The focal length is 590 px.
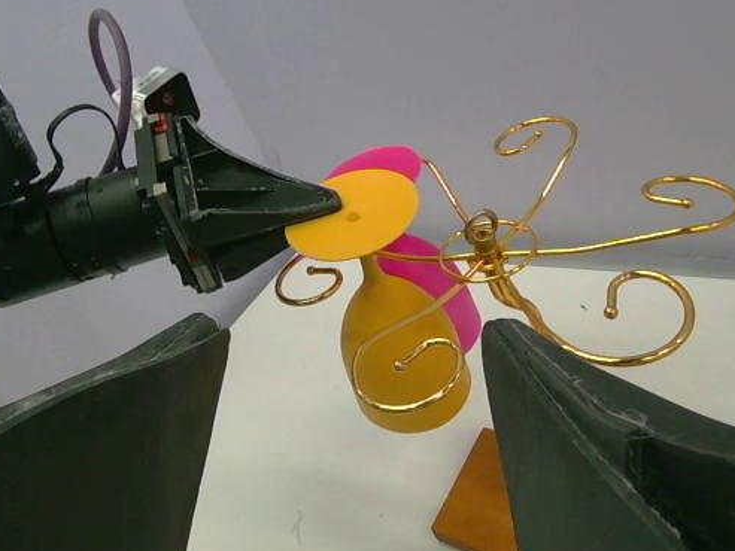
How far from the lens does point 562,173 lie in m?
0.732

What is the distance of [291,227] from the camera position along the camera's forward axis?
0.325 m

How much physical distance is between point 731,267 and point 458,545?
457 mm

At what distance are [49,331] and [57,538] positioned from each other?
30.65 inches

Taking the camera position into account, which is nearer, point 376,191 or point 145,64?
point 376,191

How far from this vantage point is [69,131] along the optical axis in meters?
0.737

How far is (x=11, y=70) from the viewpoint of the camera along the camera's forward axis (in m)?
0.672

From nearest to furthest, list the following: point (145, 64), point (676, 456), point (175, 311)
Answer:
point (676, 456), point (145, 64), point (175, 311)

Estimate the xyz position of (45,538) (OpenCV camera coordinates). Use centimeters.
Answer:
(-3.6, 3.0, 6.6)

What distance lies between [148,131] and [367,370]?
0.193m

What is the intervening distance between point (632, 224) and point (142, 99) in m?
0.601

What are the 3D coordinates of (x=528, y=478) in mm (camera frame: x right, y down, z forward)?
(32, 40, 116)

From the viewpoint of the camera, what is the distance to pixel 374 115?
0.820 m

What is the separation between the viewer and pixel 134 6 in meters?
0.786

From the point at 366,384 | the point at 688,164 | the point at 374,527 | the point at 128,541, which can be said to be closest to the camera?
the point at 128,541

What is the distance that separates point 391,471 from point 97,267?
16.19 inches

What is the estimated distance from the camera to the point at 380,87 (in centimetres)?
77.8

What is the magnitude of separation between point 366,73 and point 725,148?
43.5 centimetres

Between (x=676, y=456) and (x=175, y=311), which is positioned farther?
(x=175, y=311)

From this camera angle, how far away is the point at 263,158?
1.006 metres

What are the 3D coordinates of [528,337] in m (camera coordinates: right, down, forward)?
(0.035, 0.013, 0.127)

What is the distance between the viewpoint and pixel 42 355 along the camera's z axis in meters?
0.746

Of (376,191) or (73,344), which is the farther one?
(73,344)
